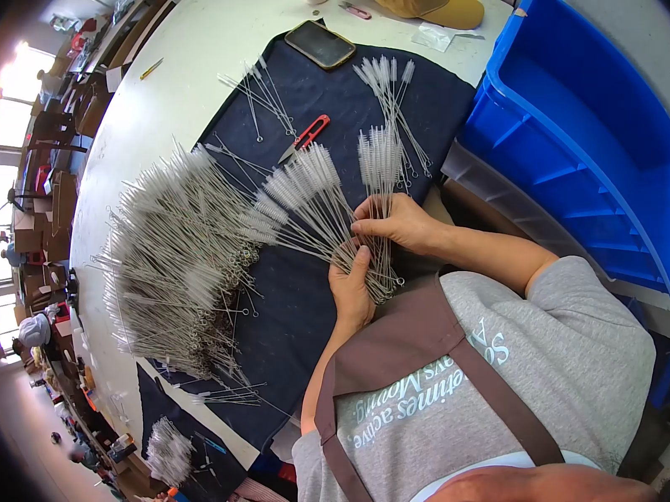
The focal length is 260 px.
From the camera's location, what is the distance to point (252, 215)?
0.352 meters

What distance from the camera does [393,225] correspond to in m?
0.309

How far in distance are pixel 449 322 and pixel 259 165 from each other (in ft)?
1.344

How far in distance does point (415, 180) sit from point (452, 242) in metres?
0.149

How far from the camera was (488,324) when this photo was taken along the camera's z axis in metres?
0.191

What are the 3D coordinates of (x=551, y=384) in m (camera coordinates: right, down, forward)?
(0.153, 0.098, 0.116)

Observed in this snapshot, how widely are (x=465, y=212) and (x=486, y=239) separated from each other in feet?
2.366

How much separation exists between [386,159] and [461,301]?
0.855 feet

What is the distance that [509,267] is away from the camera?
286 mm

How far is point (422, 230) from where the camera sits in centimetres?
29.5

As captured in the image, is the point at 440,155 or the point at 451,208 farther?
the point at 451,208

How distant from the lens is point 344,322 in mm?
349

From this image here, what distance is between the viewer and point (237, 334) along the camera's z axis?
48.5 cm

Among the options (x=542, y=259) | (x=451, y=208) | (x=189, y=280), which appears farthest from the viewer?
(x=451, y=208)

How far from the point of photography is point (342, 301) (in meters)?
0.350

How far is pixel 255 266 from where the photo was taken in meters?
0.466

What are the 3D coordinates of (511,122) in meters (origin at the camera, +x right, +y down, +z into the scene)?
(0.252, -0.189, 0.274)

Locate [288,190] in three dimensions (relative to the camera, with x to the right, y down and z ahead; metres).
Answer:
(-0.062, -0.079, 0.328)

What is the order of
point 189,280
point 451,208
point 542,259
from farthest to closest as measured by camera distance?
point 451,208 > point 189,280 > point 542,259

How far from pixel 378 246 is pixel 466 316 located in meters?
0.167

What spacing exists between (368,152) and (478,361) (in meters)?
0.256

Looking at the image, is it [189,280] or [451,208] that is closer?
[189,280]
